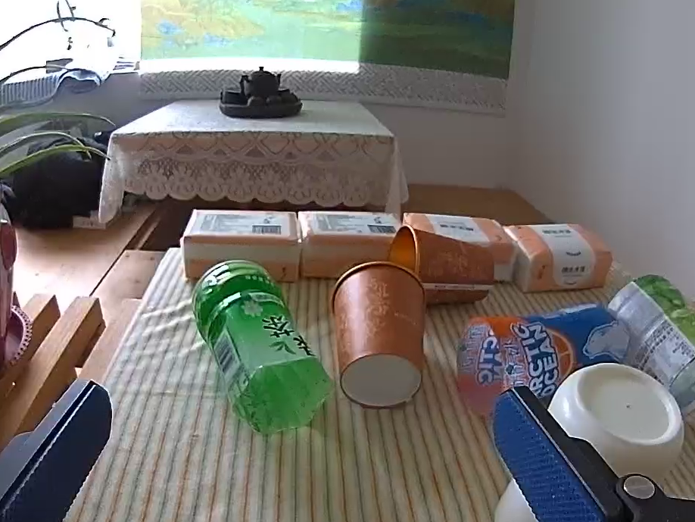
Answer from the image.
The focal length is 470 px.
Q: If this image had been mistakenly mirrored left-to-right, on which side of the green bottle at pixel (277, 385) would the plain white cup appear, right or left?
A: left
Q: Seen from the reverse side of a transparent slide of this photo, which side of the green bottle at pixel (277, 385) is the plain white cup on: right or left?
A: left
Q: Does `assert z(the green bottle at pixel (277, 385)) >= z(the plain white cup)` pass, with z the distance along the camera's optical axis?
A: yes
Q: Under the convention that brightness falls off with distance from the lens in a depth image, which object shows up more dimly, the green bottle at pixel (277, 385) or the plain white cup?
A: the green bottle
